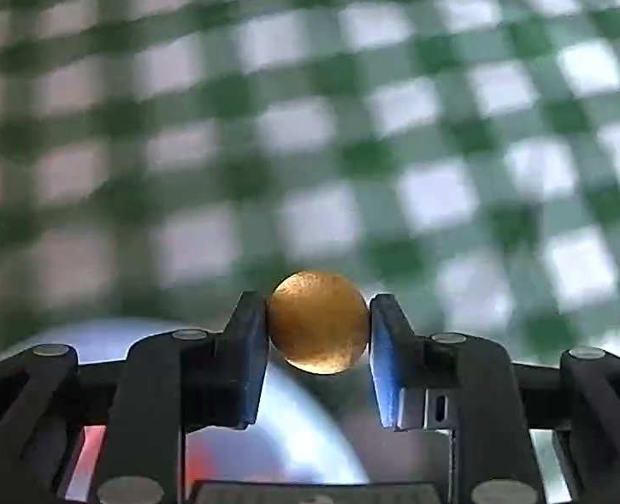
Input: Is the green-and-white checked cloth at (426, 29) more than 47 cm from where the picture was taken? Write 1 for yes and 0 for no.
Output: 0
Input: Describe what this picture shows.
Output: A black two-jawed gripper holds a round golden-orange object above a green-and-white checked cloth, with a blurry pale plate with something red on it at the lower left.
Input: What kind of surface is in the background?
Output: It is a surface covered with a green-and-white checked cloth.
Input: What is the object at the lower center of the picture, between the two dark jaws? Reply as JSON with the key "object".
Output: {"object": "golden-orange ball-shaped item"}
